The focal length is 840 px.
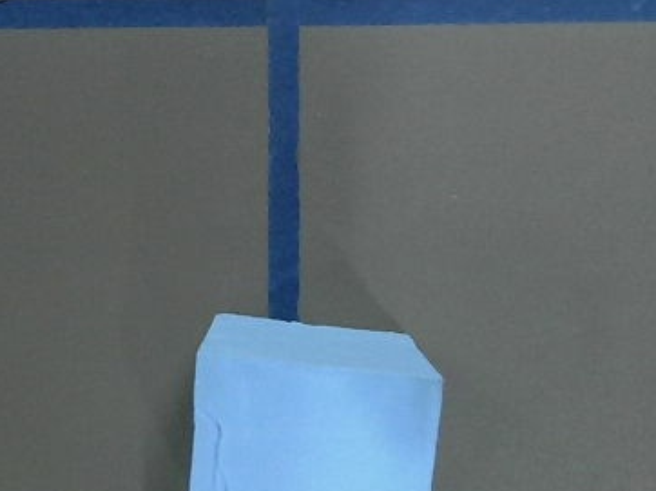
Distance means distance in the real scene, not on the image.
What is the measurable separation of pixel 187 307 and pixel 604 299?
0.13 meters

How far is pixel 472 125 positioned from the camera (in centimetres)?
26.0

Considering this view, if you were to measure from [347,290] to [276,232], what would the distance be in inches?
1.11

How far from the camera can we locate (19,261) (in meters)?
0.26

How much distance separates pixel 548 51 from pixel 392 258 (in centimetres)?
7.9

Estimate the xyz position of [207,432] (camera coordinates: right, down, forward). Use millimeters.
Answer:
(-28, 43, 199)

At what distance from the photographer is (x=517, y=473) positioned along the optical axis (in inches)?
10.53

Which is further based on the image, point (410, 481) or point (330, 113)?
point (330, 113)

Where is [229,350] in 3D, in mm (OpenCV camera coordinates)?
(-24, 25, 205)

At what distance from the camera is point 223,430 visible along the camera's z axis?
0.20 meters

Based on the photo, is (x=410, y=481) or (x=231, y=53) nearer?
(x=410, y=481)

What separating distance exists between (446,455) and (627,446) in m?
0.05

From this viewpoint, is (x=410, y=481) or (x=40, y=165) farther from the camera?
(x=40, y=165)

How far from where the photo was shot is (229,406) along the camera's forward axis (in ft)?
0.65

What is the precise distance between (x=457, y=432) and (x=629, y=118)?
4.29 inches

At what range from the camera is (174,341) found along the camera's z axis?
0.858 feet

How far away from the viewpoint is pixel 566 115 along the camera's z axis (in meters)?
0.26

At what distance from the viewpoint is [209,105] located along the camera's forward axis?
0.26 meters

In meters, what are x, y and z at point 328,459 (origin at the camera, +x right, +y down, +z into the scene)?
(0.000, 0.049, 0.200)

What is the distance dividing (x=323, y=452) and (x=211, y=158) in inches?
3.97

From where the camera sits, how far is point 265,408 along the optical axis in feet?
0.65
